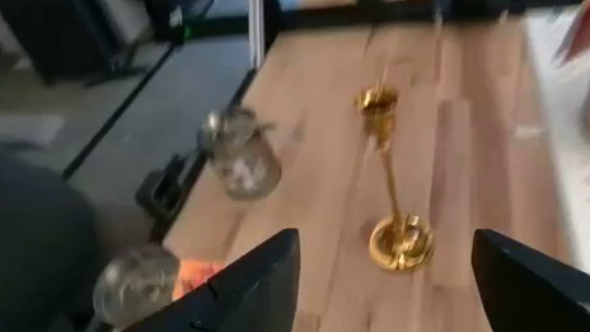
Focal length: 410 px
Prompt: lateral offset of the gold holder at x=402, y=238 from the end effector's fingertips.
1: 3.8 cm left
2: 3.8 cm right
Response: 2

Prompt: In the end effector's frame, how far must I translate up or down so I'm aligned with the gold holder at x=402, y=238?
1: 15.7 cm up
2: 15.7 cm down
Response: 2

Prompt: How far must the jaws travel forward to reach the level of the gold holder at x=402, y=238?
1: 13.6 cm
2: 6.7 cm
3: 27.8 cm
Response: 3

